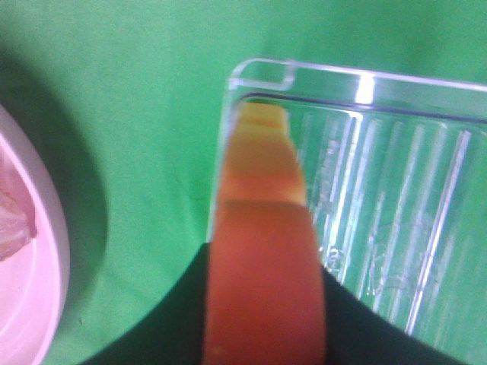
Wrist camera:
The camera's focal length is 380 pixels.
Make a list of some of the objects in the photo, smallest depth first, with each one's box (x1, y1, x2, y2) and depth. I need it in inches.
pale pink food piece: [0, 189, 30, 262], 7.4 in
clear plastic tray: [215, 59, 487, 364], 7.8 in
pink bowl: [0, 106, 69, 365], 7.8 in

